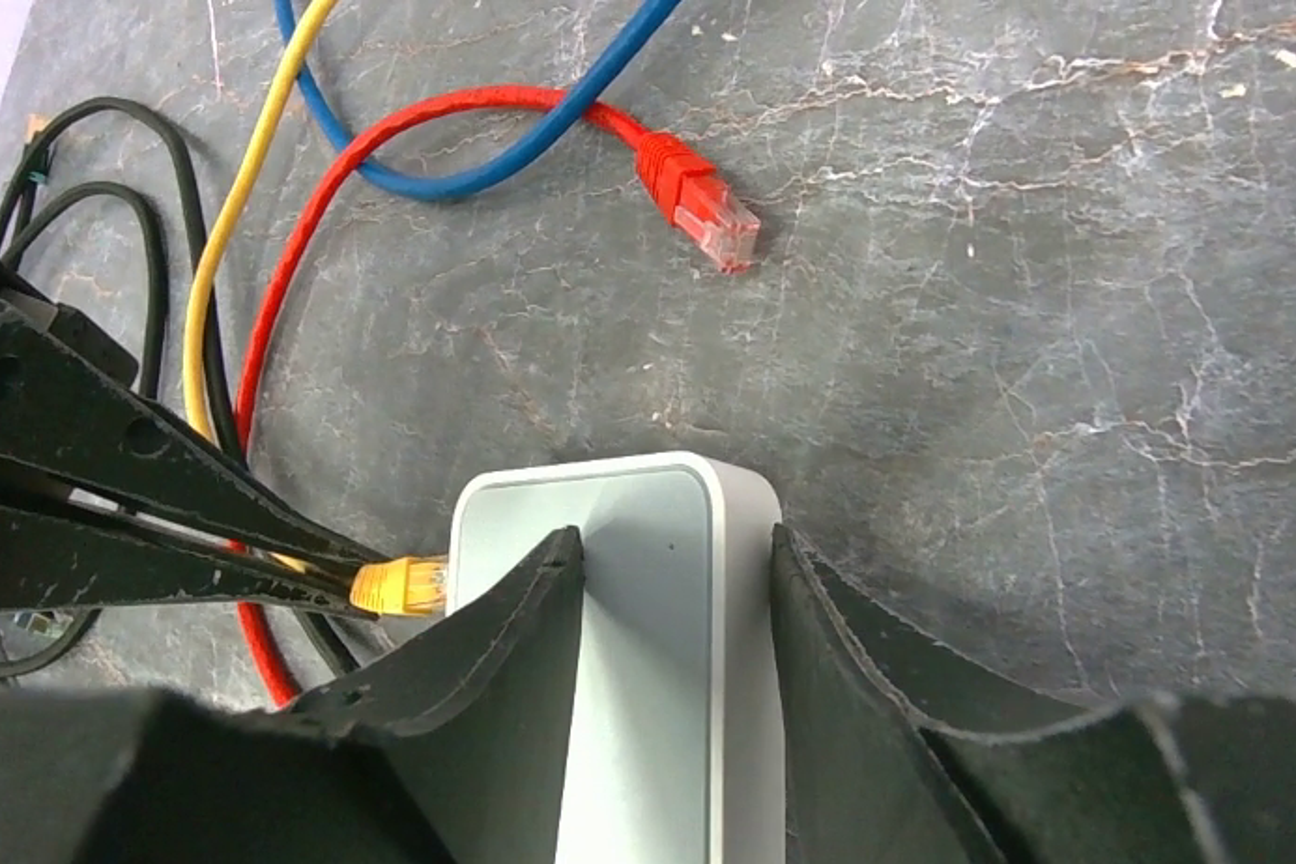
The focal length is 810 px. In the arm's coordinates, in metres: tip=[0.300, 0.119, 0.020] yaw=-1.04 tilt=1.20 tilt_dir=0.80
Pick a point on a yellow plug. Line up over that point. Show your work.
Yellow plug: at (397, 588)
Spot straight below the gripper: (676, 544)
Error right in the image ≈ -0.078 m
Error up in the image ≈ -0.005 m
Image right, in the arm's axes = (cos(yaw), sin(yaw)) = (cos(-1.04), sin(-1.04)) = (0.506, -0.862)
Image up, in the arm's axes = (-sin(yaw), cos(yaw)) = (0.862, 0.506)
Move = error right · image right + error up · image up = -0.078 · (0.506, -0.862) + (-0.005) · (0.862, 0.506) = (-0.044, 0.065) m
Target = tip + move = (0.300, 0.119) + (-0.044, 0.065) = (0.256, 0.184) m
Distance to move = √((-0.044)² + 0.065²) = 0.078 m
Lined up already (within 0.02 m)? 0.078 ≥ 0.02, so no
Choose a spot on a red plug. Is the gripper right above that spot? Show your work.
Red plug: at (689, 191)
Spot straight below the gripper: (676, 544)
Error right in the image ≈ -0.002 m
Error up in the image ≈ 0.076 m
Image right, in the arm's axes = (cos(yaw), sin(yaw)) = (cos(-1.04), sin(-1.04)) = (0.506, -0.862)
Image up, in the arm's axes = (-sin(yaw), cos(yaw)) = (0.862, 0.506)
Move = error right · image right + error up · image up = -0.002 · (0.506, -0.862) + 0.076 · (0.862, 0.506) = (0.065, 0.040) m
Target = tip + move = (0.300, 0.119) + (0.065, 0.040) = (0.365, 0.159) m
Distance to move = √(0.065² + 0.040²) = 0.076 m
Lined up (within 0.02 m)? 0.076 ≥ 0.02, so no
